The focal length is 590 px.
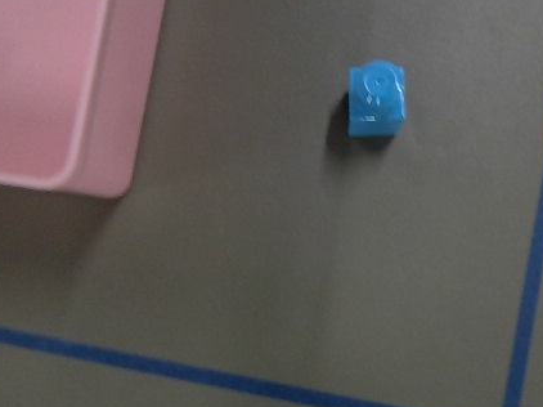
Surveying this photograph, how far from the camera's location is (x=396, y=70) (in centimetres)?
32.3

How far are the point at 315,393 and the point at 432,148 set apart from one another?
166mm

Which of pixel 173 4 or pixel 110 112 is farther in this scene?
pixel 173 4

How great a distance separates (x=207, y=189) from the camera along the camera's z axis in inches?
14.80

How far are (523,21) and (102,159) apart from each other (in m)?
0.27

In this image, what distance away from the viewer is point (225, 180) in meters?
0.38

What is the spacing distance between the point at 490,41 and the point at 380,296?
0.580ft

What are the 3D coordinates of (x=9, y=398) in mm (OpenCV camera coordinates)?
(-158, 118, 370)

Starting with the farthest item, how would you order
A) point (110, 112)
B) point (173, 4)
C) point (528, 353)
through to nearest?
point (173, 4) → point (528, 353) → point (110, 112)

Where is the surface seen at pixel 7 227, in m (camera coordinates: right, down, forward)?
(-0.165, 0.015, 0.384)

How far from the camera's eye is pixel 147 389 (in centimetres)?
36.3

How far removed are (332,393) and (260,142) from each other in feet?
0.53

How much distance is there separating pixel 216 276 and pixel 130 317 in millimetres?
58

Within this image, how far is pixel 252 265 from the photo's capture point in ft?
1.21

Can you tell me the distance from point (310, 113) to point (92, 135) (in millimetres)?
140

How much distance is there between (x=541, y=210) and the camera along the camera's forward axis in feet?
1.17

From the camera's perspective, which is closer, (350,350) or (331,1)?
(350,350)

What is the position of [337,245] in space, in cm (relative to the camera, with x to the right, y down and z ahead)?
(4.1, 2.6, 36.4)

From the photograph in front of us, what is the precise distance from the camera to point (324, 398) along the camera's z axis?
35.3cm

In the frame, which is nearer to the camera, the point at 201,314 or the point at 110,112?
the point at 110,112

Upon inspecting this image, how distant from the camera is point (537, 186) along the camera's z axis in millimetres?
358

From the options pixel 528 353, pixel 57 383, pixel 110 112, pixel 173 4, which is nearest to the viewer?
pixel 110 112

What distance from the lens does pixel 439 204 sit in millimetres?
362
